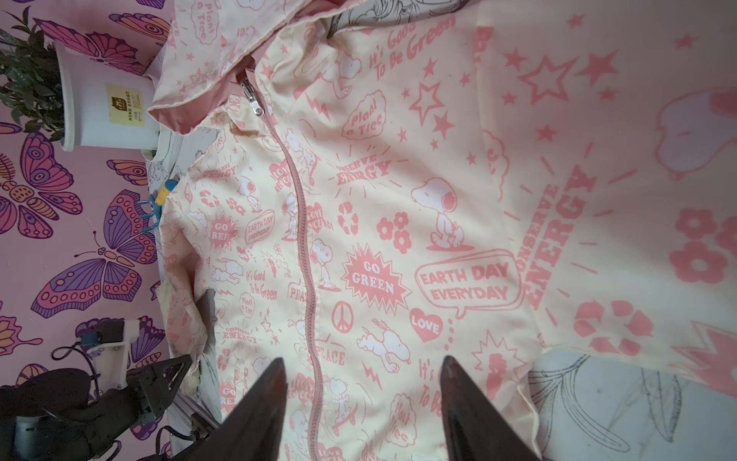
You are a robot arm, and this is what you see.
Input: What's the distance from my viewpoint to pixel (432, 206)?
Output: 7.1 inches
Input: Distance from pixel (513, 184) to pixel (548, 189)?
Output: 0.7 inches
Input: Check whether the distance from the camera to pixel (532, 121) exceeds 8.7 inches.
Output: no
Input: Estimate the camera's range to pixel (548, 189).
Output: 5.3 inches
Input: Estimate the extra distance from the camera to pixel (128, 385) compared with pixel (513, 184).
Output: 8.6 inches
Input: For this image, determine the depth of pixel (539, 188).
Output: 5.4 inches
Input: What distance separates pixel (588, 373) from the camera?
Output: 6.1 inches
